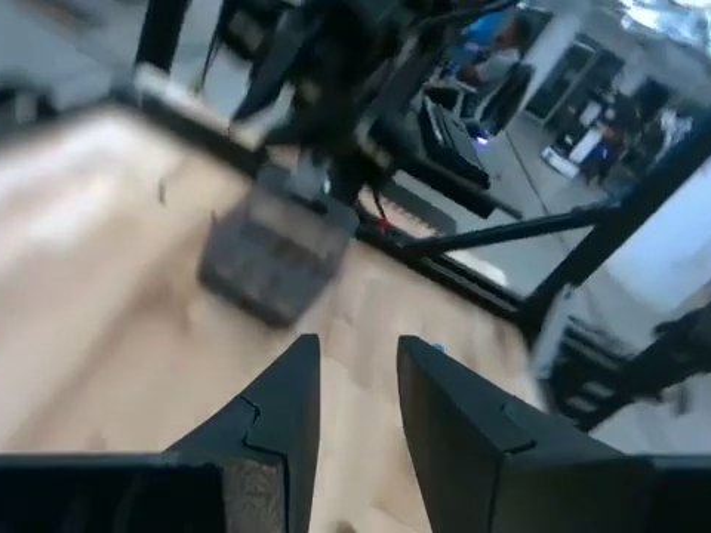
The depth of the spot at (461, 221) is 111.5 centimeters.
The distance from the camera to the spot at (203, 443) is 5.9 centimeters.
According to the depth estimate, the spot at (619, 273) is 464.4 centimeters from the camera.
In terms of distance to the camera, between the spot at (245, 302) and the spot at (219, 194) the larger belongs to the spot at (219, 194).
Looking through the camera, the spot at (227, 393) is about 40.7 centimeters away.
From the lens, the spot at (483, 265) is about 88.7 centimeters away.
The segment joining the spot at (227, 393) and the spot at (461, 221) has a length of 81.8 centimeters.
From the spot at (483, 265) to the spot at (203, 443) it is 86.5 centimeters.
